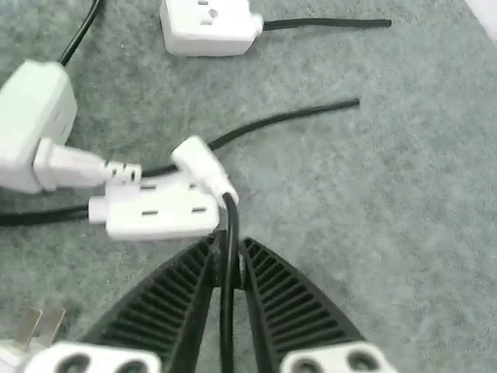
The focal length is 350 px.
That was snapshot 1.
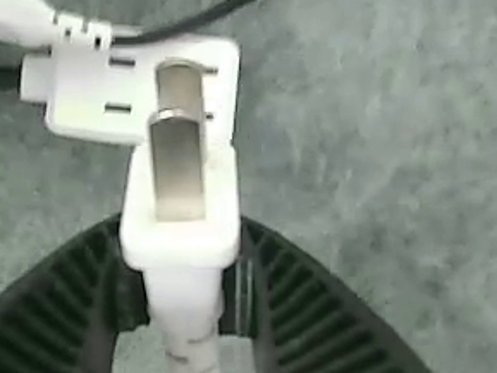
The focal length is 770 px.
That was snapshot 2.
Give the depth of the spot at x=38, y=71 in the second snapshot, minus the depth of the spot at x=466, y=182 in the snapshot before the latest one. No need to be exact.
-3 in
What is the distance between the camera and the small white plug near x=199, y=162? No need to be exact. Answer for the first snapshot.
6 in
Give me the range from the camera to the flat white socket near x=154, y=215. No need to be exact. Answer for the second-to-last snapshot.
6 in
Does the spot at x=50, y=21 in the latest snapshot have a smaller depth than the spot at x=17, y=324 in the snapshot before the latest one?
no
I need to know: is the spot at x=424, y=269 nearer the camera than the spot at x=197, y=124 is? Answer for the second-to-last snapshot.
no
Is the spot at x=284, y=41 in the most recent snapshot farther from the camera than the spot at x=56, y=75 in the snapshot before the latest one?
yes
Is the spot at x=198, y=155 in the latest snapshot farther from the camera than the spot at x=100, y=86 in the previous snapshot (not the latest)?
no
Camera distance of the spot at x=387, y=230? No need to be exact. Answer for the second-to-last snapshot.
9 in
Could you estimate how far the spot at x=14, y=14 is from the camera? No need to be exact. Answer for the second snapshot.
7 in
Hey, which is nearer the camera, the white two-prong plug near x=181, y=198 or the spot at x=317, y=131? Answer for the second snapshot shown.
the white two-prong plug near x=181, y=198
